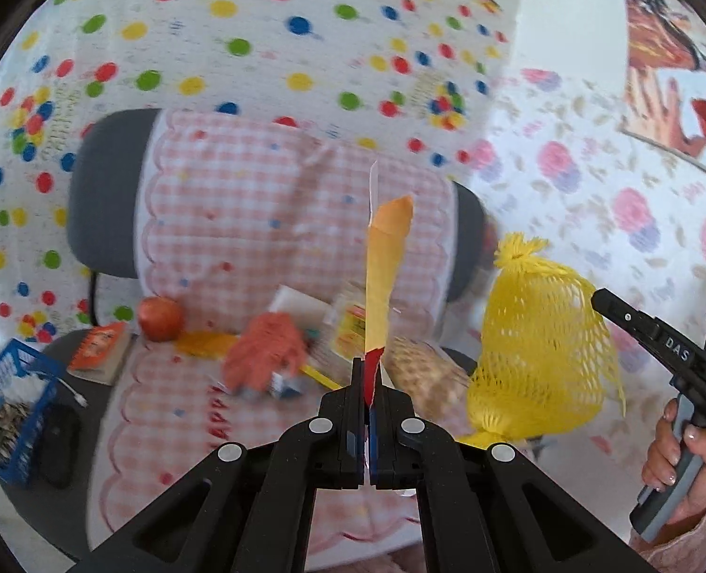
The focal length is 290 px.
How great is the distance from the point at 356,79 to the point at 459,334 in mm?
770

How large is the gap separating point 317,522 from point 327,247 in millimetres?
391

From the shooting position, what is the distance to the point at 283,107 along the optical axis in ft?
1.622

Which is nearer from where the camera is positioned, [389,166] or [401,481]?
[401,481]

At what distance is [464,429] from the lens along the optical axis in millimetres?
381

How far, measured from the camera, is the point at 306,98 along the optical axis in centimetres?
50.5

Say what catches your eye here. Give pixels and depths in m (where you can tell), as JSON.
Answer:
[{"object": "chair", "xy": [286, 239], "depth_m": 0.440}, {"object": "orange wrapper strip", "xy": [385, 277]}]

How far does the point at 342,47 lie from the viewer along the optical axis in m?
0.469

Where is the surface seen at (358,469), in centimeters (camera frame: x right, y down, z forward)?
(0.1, 4.7, 6.4)

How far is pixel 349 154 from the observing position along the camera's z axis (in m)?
0.468

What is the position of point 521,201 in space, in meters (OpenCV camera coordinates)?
(0.466, -0.240, 0.686)

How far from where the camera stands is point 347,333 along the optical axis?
40.9 centimetres

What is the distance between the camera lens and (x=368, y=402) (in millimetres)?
92

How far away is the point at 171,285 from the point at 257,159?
23.8cm

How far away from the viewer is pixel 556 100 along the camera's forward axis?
54.6 cm

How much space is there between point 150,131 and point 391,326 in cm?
57.6

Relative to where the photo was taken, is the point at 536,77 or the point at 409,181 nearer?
the point at 409,181
